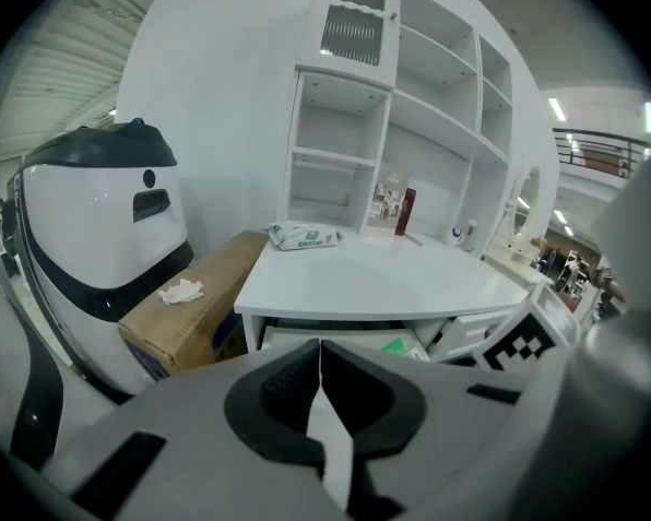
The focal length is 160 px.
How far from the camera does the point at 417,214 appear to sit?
2.682ft

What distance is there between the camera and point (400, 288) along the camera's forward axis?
30.7 centimetres

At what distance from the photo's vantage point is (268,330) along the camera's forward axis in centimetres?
31.0

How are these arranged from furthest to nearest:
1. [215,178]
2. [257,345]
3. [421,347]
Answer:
[215,178] > [421,347] > [257,345]

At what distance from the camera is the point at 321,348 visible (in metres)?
0.099

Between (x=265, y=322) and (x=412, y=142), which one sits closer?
(x=265, y=322)

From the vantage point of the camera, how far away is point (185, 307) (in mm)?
258

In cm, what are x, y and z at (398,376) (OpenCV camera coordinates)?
(3.1, 4.9, 5.9)

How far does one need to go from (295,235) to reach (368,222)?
1.125 feet

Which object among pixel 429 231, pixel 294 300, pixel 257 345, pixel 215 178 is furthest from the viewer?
pixel 429 231

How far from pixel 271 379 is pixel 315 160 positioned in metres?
0.651

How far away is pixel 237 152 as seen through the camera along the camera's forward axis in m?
0.598

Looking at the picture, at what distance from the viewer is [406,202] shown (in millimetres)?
699

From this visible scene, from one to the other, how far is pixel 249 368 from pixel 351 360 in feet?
0.161

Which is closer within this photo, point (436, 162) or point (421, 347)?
point (421, 347)

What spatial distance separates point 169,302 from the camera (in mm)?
242

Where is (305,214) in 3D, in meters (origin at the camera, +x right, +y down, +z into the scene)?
(-0.093, -0.214, 0.745)

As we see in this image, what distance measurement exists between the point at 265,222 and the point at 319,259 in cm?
51.7

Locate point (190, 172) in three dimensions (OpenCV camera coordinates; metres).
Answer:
(-0.648, -0.429, 0.596)

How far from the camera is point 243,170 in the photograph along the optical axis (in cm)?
64.0

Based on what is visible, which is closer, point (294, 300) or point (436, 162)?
point (294, 300)

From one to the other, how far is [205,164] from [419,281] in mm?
952

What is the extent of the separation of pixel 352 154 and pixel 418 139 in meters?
0.363
